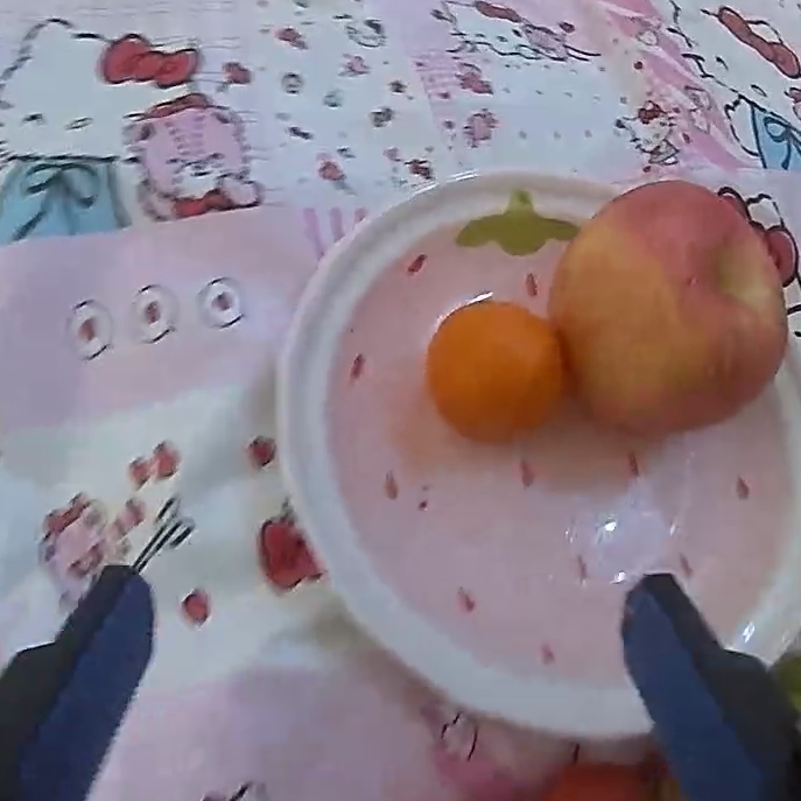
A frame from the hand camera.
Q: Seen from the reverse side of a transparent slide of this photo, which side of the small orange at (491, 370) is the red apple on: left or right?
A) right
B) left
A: B) left
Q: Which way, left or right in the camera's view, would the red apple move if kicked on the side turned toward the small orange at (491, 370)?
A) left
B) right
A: B) right
